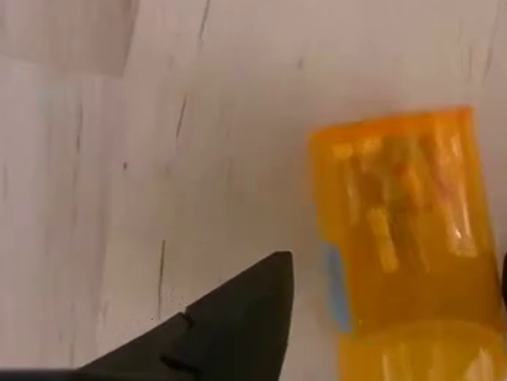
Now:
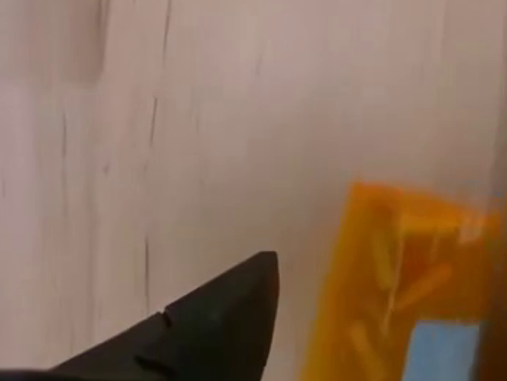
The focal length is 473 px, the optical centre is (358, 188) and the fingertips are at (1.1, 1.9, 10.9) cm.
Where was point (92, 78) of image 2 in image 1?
[116, 69]
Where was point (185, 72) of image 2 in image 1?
[221, 67]
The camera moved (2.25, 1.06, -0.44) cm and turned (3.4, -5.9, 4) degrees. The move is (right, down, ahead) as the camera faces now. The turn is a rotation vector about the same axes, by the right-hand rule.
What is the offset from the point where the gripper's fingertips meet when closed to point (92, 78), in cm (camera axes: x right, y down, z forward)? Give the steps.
In image 1: (116, 69)
Lens distortion: small
Without the rotation = (116, 69) rotated by (-3.4, 5.9, -4) degrees = (171, 118)
Disparity in x = 171 − 92 = 79 px
Pixels from centre = 171 − 358 = -187 px
Depth = (focal length × move right − pixels from centre × move ahead) / disparity = (473 × 2.25 − (-187) × (-0.44)) / 79 = (1064.25 − 82.28) / 79 = 981.97 / 79 = 12.4 cm
Right of the camera = (x − centre x) × depth / focal length = (92 − 358) × 12.4 / 473 = -7.0 cm
Down from the camera = (y − centre y) × depth / focal length = (78 − 188) × 12.4 / 473 = -2.9 cm
Offset = (right, down, depth) − fingertips = (-7.0, -2.9, 12.4) − (1.1, 1.9, 10.9) = (-8.1, -4.8, 1.5) cm
Between the fingers? no
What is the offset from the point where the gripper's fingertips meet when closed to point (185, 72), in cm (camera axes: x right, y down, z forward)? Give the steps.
In image 1: (221, 67)
Lens distortion: small
Without the rotation = (221, 67) rotated by (-3.4, 5.9, -4) degrees = (267, 107)
Disparity in x = 267 − 185 = 82 px
Pixels from centre = 267 − 358 = -91 px
Depth = (focal length × move right − pixels from centre × move ahead) / disparity = (473 × 2.25 − (-91) × (-0.44)) / 82 = (1064.25 − 40.04) / 82 = 1024.21 / 82 = 12.5 cm
Right of the camera = (x − centre x) × depth / focal length = (185 − 358) × 12.5 / 473 = -4.6 cm
Down from the camera = (y − centre y) × depth / focal length = (72 − 188) × 12.5 / 473 = -3.1 cm
Offset = (right, down, depth) − fingertips = (-4.6, -3.1, 12.5) − (1.1, 1.9, 10.9) = (-5.7, -5.0, 1.6) cm
Between the fingers? no
